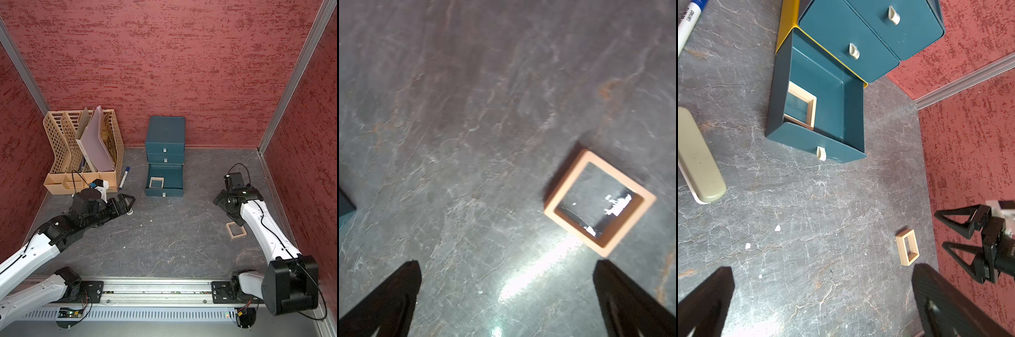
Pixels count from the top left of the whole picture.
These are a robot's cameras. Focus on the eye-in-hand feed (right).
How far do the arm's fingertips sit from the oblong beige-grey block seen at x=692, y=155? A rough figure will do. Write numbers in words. nineteen centimetres
